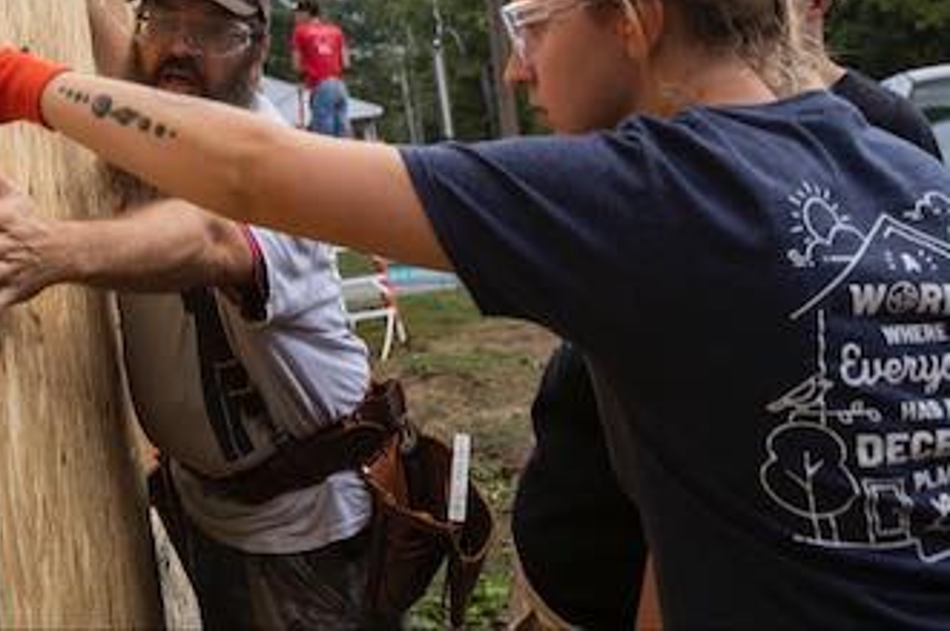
What is the maximum extent of the eyeglasses at column 196, row 32? Answer in a sentence. -> Measured along its longest side, the eyeglasses at column 196, row 32 are about 0.17 metres.
What distance separates the safety glasses at column 538, row 15 from the camera? Answer in a sentence. -> In this image, the depth of the safety glasses at column 538, row 15 is roughly 1.99 metres.
What's the 3D distance the safety glasses at column 538, row 15 to the eyeglasses at column 196, row 32? Answer in a sentence. -> The straight-line distance between the safety glasses at column 538, row 15 and the eyeglasses at column 196, row 32 is 0.70 metres.
